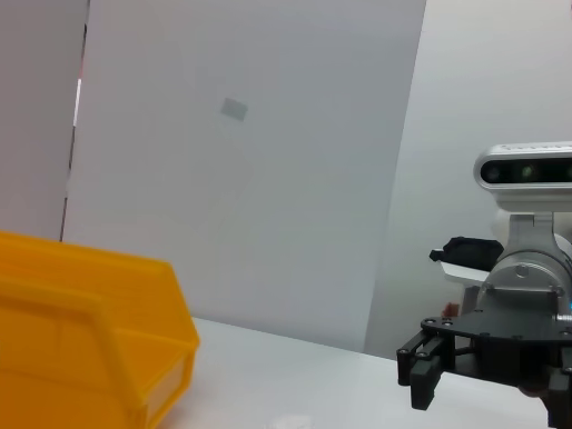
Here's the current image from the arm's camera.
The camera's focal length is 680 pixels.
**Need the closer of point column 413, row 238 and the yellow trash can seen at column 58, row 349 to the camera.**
the yellow trash can seen at column 58, row 349

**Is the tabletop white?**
Yes, it is.

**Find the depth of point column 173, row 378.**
503 mm

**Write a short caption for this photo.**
Robot gripper at a white workspace

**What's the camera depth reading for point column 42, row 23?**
756 mm

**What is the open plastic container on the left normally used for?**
It is normally used for holding or storing things.

